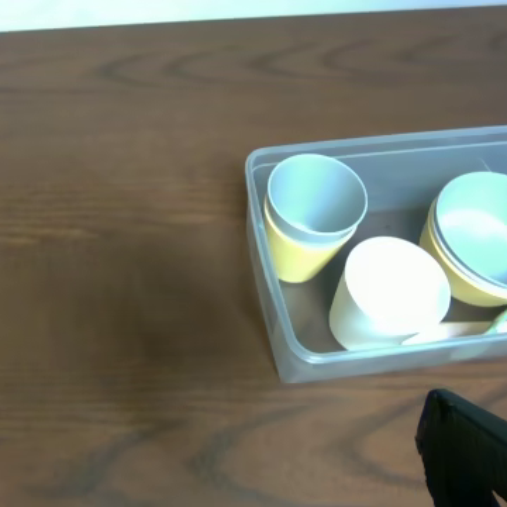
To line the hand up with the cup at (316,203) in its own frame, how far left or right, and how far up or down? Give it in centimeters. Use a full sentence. The sideways and vertical offset from the gripper's axis to the cup at (316,203) is 10.3 cm to the right and 5.7 cm down.
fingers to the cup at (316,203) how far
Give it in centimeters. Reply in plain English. Straight-line range from the fingertips to the cup at (316,203): 31.3 cm.
